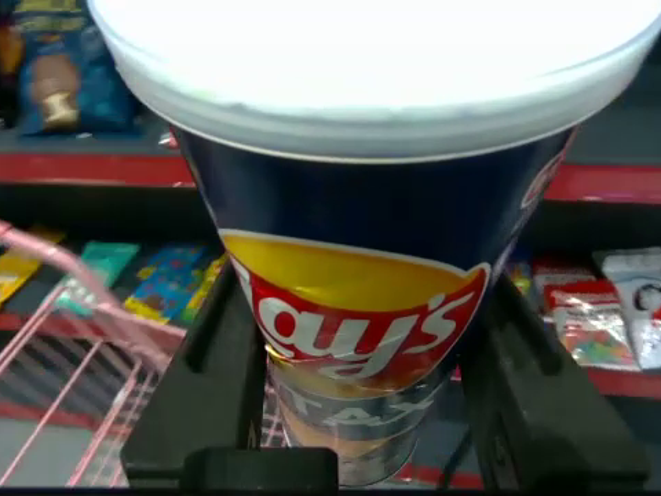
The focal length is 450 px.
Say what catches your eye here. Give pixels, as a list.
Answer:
- dark blue chips can [364,276]

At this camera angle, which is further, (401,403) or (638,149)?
(638,149)

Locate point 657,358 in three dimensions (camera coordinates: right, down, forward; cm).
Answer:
(56.4, 19.1, 77.0)

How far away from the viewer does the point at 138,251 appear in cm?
104.0

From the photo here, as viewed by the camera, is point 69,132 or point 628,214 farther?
point 628,214

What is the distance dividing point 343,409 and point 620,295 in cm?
91.0

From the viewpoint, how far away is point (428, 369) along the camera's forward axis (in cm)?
8.5

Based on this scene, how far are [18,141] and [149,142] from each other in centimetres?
22.6

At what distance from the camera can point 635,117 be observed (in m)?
0.59

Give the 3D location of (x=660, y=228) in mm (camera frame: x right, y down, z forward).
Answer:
(659, -40, 898)

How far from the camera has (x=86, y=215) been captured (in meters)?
1.08

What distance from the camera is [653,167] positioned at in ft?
1.64

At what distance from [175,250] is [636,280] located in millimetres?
948

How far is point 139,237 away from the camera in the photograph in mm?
1078

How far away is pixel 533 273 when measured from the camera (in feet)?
3.00

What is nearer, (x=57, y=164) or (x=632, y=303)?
(x=57, y=164)

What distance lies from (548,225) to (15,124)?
100.0 centimetres

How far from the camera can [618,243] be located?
0.94 meters
